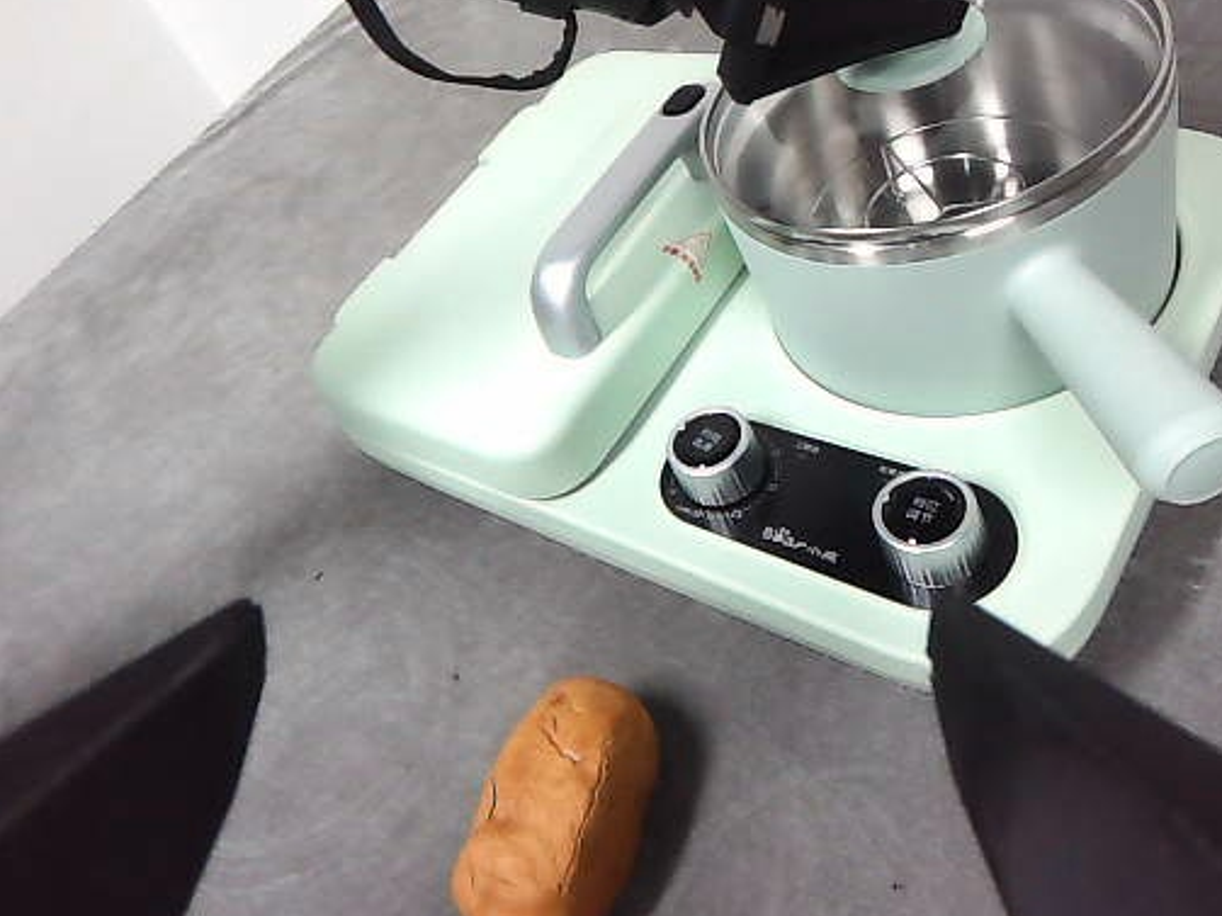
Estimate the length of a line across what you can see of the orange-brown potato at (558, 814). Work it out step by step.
Physical span ≈ 5.9 cm
Endpoints: (483, 786), (640, 844)
Span in the image = √((640 − 483)² + (844 − 786)²) = 167 px
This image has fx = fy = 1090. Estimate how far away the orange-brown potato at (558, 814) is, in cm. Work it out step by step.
Distance = focal length × physical span ÷ span in the image = 1090 × 5.9 ÷ 167 = 38.5 cm
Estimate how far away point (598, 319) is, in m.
0.447
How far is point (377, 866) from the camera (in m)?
0.430
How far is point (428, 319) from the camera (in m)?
0.508
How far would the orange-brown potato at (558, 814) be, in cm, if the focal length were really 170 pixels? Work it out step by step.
Distance = focal length × physical span ÷ span in the image = 170 × 5.9 ÷ 167 = 6.0 cm
